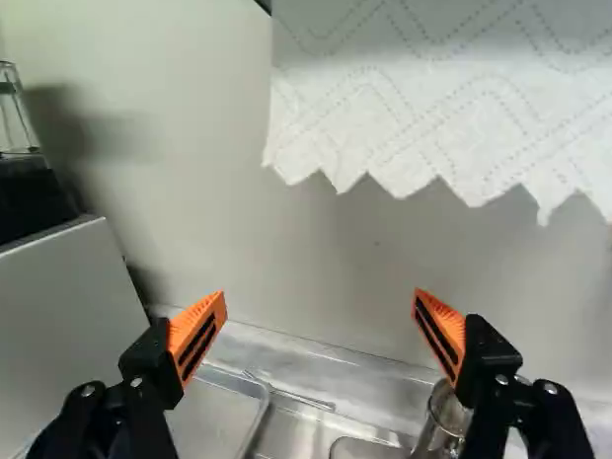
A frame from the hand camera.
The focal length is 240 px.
Judging by depth only, is the spot at pixel (449, 242) nearer to the viewer than the wall near (328, 253)? Answer yes or no.
Answer: yes
From the camera, how far is the spot at pixel (64, 364)? No need to be exact.
Answer: about 0.31 m
how far behind the spot at pixel (528, 354), depth-wise, is the spot at pixel (54, 67)? No need to be exact.
Answer: about 0.08 m
Please report the distance between the lens and the spot at pixel (124, 60). No need to be exact.
Answer: about 0.33 m
